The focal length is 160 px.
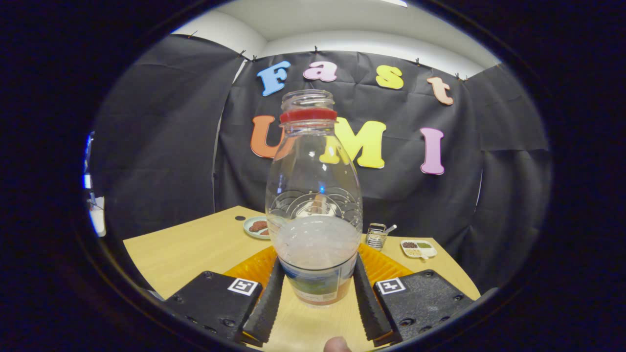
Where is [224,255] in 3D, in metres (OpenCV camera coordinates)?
(-0.301, 0.272, 0.402)

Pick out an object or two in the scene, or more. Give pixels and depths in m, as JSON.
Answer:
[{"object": "bottle", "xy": [314, 205], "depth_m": 0.084}, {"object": "table", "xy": [195, 249], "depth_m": 0.383}, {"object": "orange coaster", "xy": [386, 267], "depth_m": 0.092}]

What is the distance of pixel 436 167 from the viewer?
2.227 feet

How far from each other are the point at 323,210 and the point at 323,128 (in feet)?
0.177

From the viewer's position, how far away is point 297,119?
0.281ft

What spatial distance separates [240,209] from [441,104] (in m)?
1.442

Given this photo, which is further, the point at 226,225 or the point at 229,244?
the point at 226,225

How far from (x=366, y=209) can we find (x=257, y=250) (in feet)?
1.806

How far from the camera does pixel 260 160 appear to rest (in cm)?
91.8

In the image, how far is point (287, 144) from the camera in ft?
0.298

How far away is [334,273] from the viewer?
0.300 feet

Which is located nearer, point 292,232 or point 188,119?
point 292,232

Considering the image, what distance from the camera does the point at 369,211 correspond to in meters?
0.768

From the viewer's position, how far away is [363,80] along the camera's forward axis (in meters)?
0.793

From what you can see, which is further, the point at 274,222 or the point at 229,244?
the point at 229,244

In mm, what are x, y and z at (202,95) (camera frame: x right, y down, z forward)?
(-827, -720, 754)

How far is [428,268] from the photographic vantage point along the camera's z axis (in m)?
0.375

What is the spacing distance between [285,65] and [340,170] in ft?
4.449
